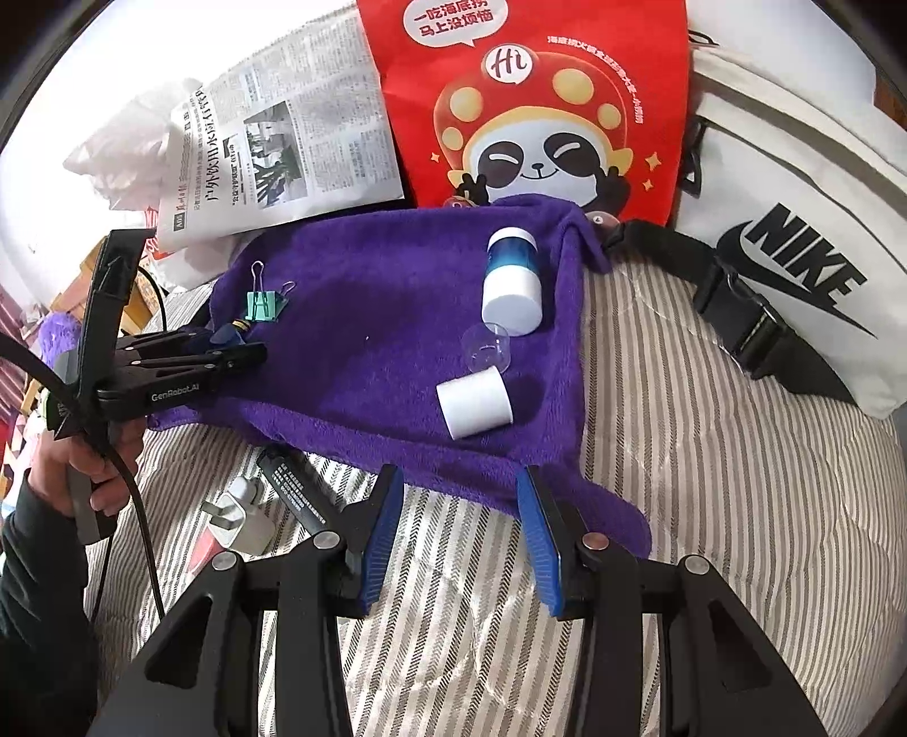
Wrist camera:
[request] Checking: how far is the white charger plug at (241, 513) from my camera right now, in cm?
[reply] It's roughly 15.0 centimeters from the lens.
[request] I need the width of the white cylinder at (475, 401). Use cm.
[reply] Best guess: 3.1 centimeters.
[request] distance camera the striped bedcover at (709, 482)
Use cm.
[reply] 14.3 centimeters or so.
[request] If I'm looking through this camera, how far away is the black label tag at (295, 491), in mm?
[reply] About 170 millimeters.
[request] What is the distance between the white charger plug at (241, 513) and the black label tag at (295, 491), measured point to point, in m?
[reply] 0.034 meters
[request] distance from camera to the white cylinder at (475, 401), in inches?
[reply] Estimated at 6.3 inches.
